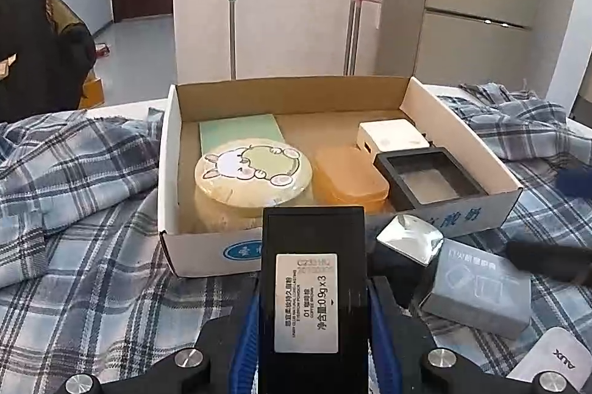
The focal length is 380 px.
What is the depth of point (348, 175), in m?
0.263
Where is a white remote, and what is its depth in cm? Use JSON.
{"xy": [556, 352], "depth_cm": 16.0}
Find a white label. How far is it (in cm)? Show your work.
Location: (306, 280)
Edge pixels: (275, 303), (337, 303)
Size in pixels = 337 − 275 = 62 px
True size ≈ 1.9 cm
Distance = focal length × true size / size in pixels = 380 × 1.9 / 62 = 11.6 cm
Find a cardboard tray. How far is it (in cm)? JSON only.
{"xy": [316, 109], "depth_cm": 36.0}
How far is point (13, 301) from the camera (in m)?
0.171
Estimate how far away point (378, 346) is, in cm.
9.0
